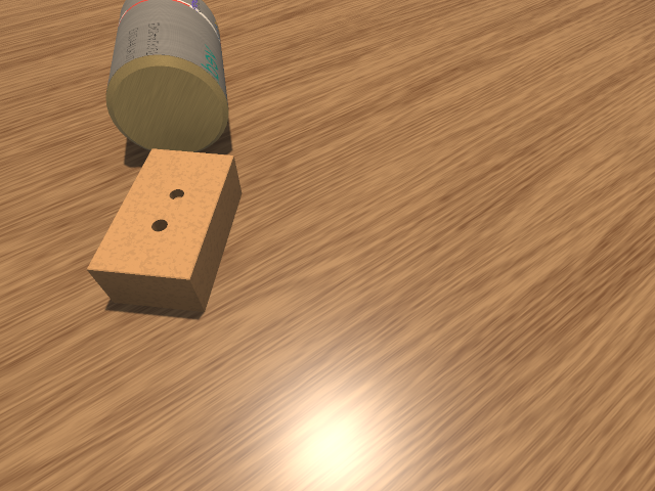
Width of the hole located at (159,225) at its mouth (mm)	8
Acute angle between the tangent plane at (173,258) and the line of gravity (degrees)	90
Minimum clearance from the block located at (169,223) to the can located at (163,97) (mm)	27
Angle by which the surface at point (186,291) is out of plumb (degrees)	0
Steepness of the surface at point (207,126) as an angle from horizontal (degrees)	90
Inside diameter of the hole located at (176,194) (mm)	8
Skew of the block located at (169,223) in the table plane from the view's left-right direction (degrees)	84
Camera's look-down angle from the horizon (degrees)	53
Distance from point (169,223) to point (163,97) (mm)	91
